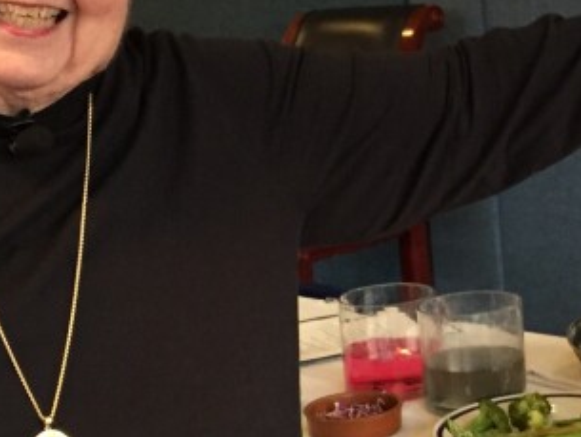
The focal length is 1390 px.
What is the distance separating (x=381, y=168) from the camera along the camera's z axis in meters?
1.52

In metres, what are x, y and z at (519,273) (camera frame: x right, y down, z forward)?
(0.69, 0.17, 4.13)

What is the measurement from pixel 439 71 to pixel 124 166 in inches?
15.2

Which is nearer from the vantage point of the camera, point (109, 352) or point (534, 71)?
point (109, 352)

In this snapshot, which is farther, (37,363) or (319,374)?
(319,374)

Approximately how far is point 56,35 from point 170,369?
1.08ft

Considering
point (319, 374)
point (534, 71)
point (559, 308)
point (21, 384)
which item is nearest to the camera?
point (21, 384)

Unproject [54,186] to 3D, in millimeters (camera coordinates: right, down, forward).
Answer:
(-222, -31, 1346)

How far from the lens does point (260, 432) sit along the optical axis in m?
1.31

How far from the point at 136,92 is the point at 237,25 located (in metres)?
3.52

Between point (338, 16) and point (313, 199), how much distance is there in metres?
2.70

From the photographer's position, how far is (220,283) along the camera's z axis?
4.45 feet

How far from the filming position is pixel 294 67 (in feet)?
4.97

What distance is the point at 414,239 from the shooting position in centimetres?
418

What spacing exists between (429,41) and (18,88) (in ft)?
9.52

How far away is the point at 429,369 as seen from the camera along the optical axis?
5.91 ft

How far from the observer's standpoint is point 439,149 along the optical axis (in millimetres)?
1532

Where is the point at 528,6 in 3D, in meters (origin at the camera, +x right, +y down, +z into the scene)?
(0.67, -0.60, 3.89)

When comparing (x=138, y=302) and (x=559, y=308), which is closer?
(x=138, y=302)

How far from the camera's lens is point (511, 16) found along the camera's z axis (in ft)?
12.9

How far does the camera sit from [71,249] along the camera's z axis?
4.36 ft

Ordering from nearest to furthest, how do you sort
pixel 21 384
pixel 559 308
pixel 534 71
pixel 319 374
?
pixel 21 384 → pixel 534 71 → pixel 319 374 → pixel 559 308

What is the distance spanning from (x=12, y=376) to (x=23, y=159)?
214 millimetres
